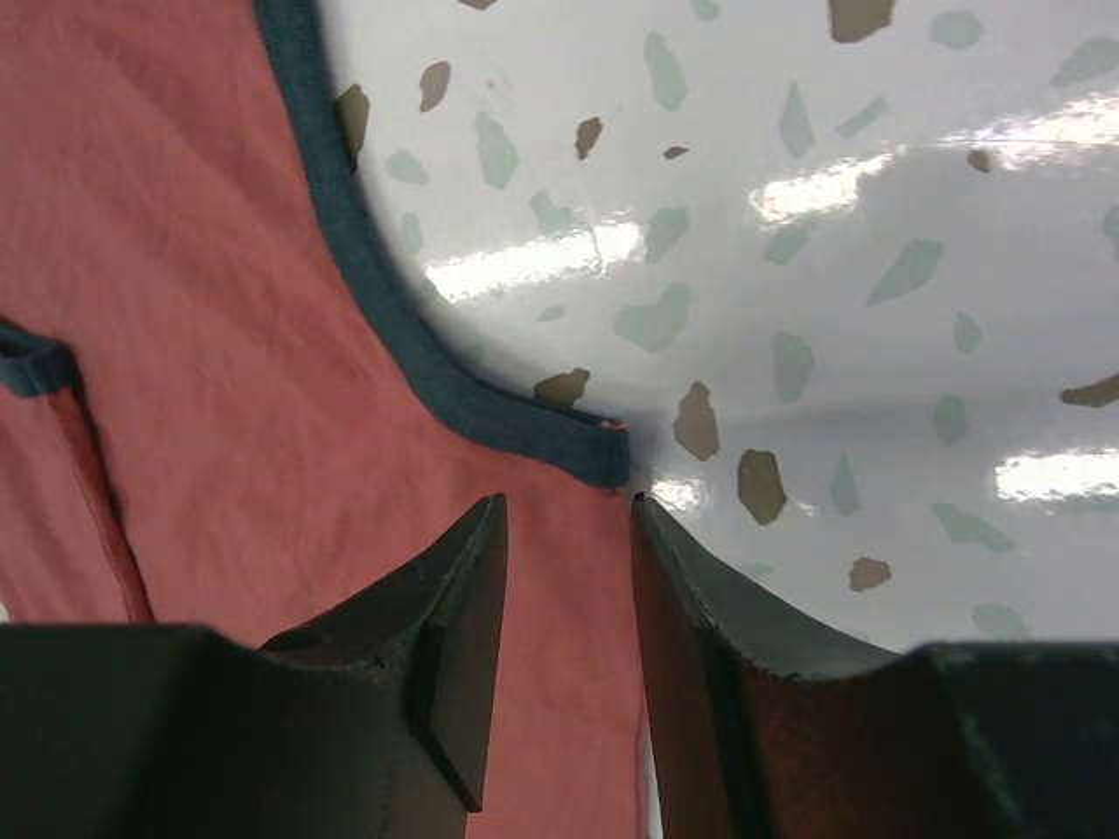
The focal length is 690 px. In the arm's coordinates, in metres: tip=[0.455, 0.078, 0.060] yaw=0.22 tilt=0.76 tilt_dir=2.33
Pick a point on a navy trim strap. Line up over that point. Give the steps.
Navy trim strap: pixel (37, 366)
Spot straight below the gripper: (639, 460)
Gap right in the image ≈ -0.251 m
Gap up in the image ≈ 0.012 m
Image right, in the arm's axes = (cos(yaw), sin(yaw)) = (cos(0.22), sin(0.22)) = (0.976, 0.218)
Image up, in the arm's axes = (-sin(yaw), cos(yaw)) = (-0.218, 0.976)
Move = gap right · image right + gap up · image up = -0.251 · (0.976, 0.218) + 0.012 · (-0.218, 0.976) = (-0.248, -0.043) m
New position = tip + move = (0.455, 0.078) + (-0.248, -0.043) = (0.207, 0.035) m
Distance to move = √((-0.248)² + (-0.043)²) = 0.252 m
Lined up before moving (within 0.02 m)? 0.252 ≥ 0.02, so no
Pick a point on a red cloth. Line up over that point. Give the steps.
Red cloth: pixel (273, 462)
Spot straight below the gripper: (639, 460)
Gap right in the image ≈ -0.144 m
Gap up in the image ≈ -0.020 m
Image right, in the arm's axes = (cos(yaw), sin(yaw)) = (cos(0.22), sin(0.22)) = (0.976, 0.218)
Image up, in the arm's axes = (-sin(yaw), cos(yaw)) = (-0.218, 0.976)
Move = gap right · image right + gap up · image up = -0.144 · (0.976, 0.218) + (-0.020) · (-0.218, 0.976) = (-0.136, -0.051) m
New position = tip + move = (0.455, 0.078) + (-0.136, -0.051) = (0.319, 0.027) m
Distance to move = √((-0.136)² + (-0.051)²) = 0.145 m
Lined up before moving (within 0.02 m)? 0.145 ≥ 0.02, so no
